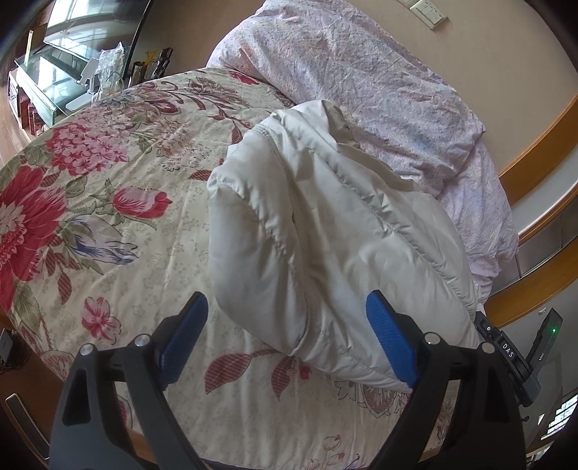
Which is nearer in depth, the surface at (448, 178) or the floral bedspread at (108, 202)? The floral bedspread at (108, 202)
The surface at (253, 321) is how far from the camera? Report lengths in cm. 11.2 cm
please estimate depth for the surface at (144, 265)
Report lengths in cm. 12.1 cm
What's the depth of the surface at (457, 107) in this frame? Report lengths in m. 0.371 m
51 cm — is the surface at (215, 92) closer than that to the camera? Yes
